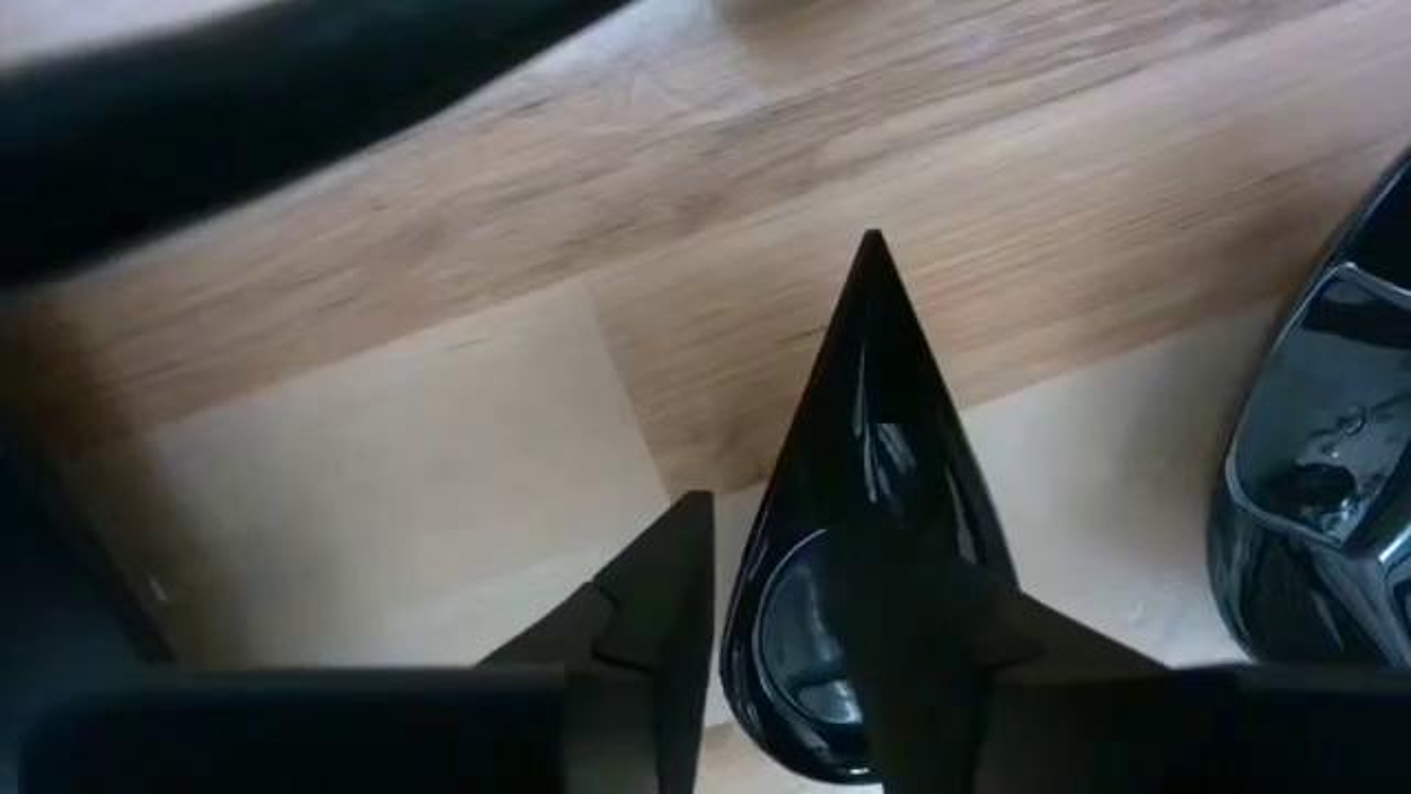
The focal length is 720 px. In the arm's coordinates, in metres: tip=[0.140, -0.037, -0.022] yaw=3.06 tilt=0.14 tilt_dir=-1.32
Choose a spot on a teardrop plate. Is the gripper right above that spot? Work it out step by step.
Teardrop plate: at (869, 497)
Going straight down, the gripper lands at: (776, 528)
Error right in the picture: about 0.014 m
Error up in the picture: about 0.006 m
Picture right, in the arm's axes = (cos(yaw), sin(yaw)) = (cos(3.06), sin(3.06)) = (-0.997, 0.082)
Picture up, in the arm's axes = (-sin(yaw), cos(yaw)) = (-0.082, -0.997)
Move = error right * picture right + error up * picture up = 0.014 * (-0.997, 0.082) + 0.006 * (-0.082, -0.997) = (-0.014, -0.005) m
Target = tip + move = (0.140, -0.037) + (-0.014, -0.005) = (0.126, -0.042) m
Length of the move = sqrt((-0.014)^2 + (-0.005)^2) = 0.015 m
Lined up (within 0.02 m)? 0.015 < 0.02, so yes
